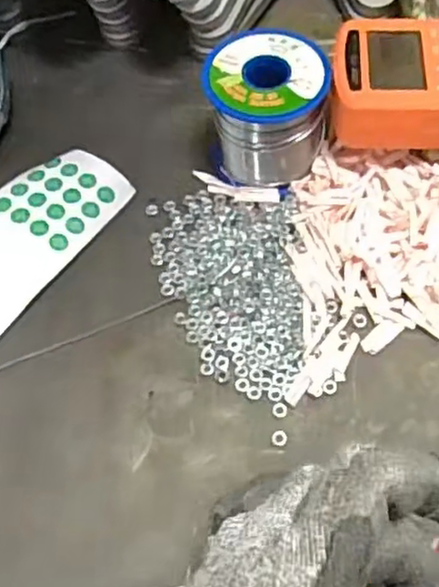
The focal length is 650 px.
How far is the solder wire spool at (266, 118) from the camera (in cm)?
35.9
